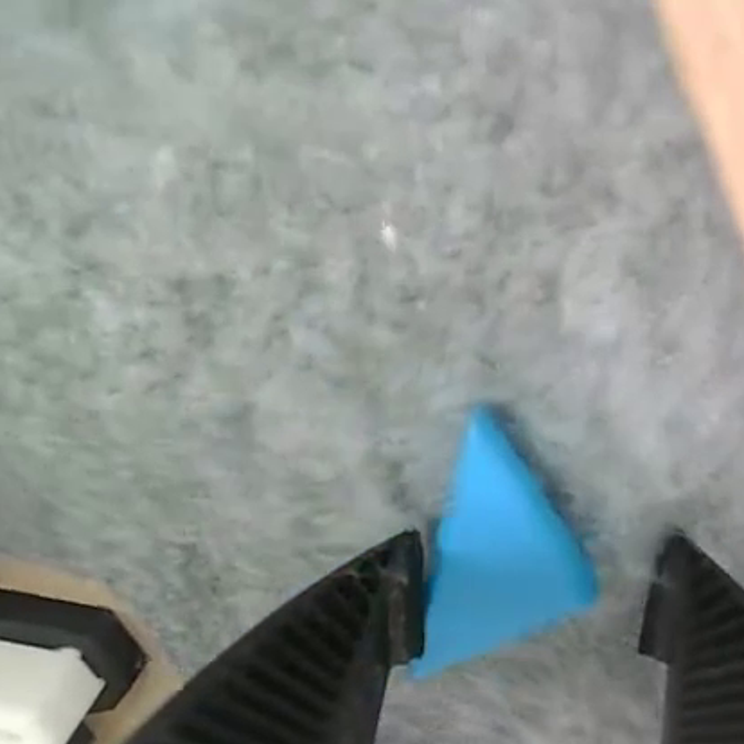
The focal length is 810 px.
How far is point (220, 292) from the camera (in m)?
0.104
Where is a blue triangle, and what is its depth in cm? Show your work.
Pixel: (498, 549)
Endpoints: (431, 538), (592, 563)
Size in the image = √((592 − 431)² + (563 − 538)²) = 163 px
True size ≈ 2.3 cm
Distance = focal length × true size ÷ size in the image = 810 × 2.3 ÷ 163 = 11.4 cm
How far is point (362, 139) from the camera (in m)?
0.094
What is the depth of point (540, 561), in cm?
11.2
